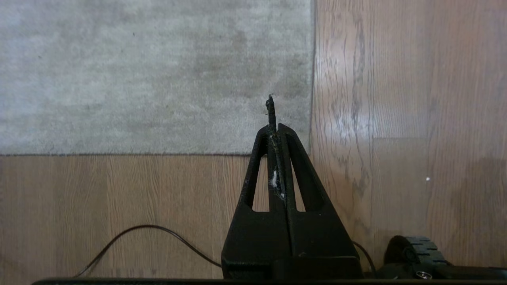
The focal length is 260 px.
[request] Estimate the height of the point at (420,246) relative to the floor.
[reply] 9.9 centimetres
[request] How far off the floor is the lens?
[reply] 60.8 centimetres
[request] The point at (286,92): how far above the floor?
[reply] 1.8 centimetres
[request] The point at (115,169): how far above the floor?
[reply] 0.0 centimetres
